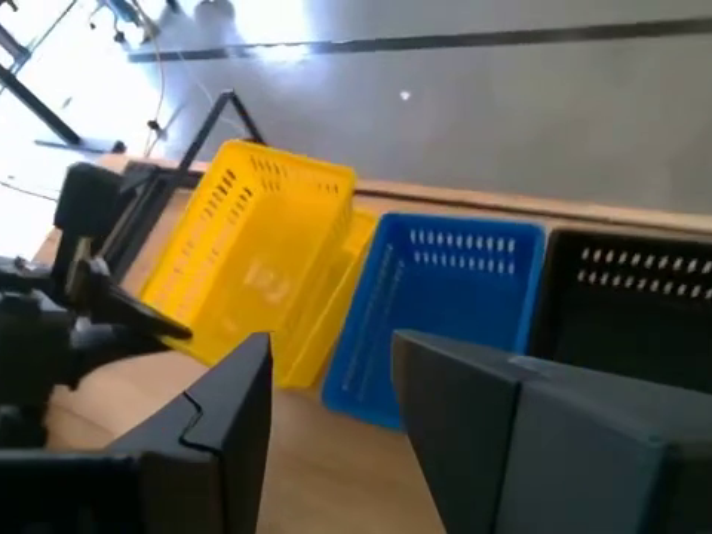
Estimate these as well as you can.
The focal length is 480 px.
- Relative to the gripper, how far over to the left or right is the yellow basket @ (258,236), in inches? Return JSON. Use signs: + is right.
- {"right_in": -1.6}
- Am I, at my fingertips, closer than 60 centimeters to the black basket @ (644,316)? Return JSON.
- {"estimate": true}
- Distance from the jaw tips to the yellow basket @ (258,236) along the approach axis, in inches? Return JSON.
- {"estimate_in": 14.6}
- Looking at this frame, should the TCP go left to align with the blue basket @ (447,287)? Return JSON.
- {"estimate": false}
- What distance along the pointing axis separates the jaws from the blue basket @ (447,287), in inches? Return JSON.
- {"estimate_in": 10.5}
